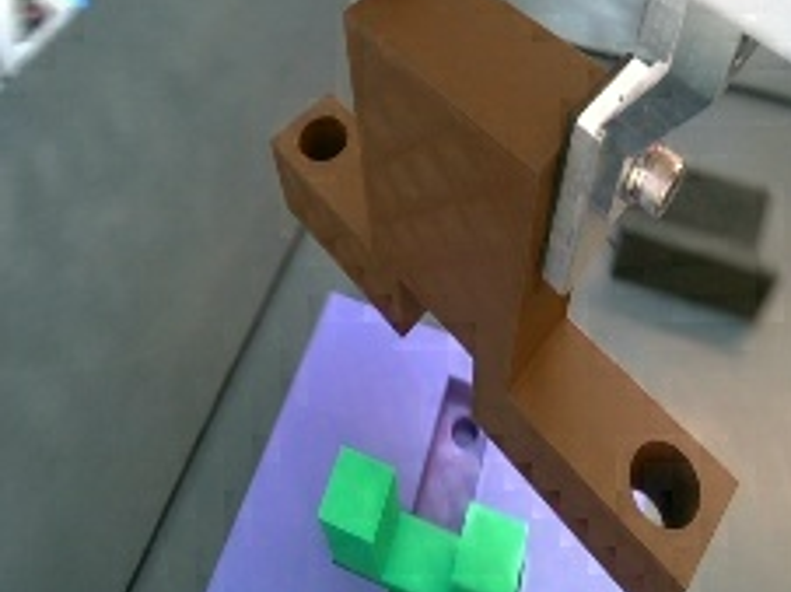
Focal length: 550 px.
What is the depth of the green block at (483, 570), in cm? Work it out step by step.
True span ≈ 2.9 cm
Opposite edges: (458, 566), (519, 578)
Span in pixels = √((519 - 458)² + (578 - 566)²) = 62 px
Distance from the camera = focal length × true span / span in pixels = 550 × 2.9 / 62 = 25.7 cm
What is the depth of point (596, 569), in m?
0.309
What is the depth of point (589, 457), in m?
0.170
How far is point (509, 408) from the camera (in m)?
0.183
